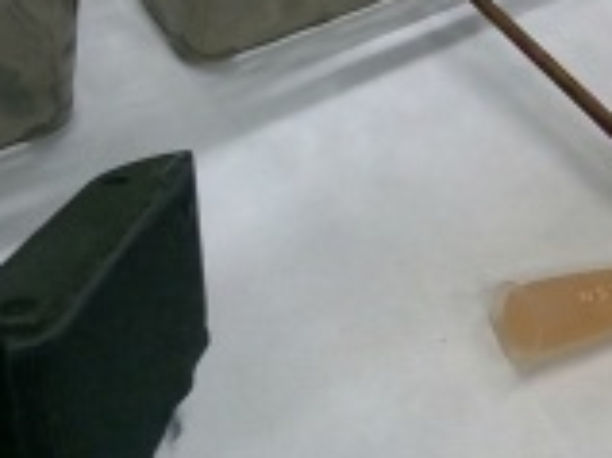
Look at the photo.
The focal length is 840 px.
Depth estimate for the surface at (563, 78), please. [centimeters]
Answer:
Estimated at 26.1 cm.
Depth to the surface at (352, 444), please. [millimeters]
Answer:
The camera is 198 mm from the surface at (352, 444).
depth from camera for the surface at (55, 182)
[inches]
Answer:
The surface at (55, 182) sits about 8.5 in away.
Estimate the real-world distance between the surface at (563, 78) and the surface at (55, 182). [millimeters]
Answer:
~156 mm
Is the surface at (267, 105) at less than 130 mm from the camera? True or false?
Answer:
false
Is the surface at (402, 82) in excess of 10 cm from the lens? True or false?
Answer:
true
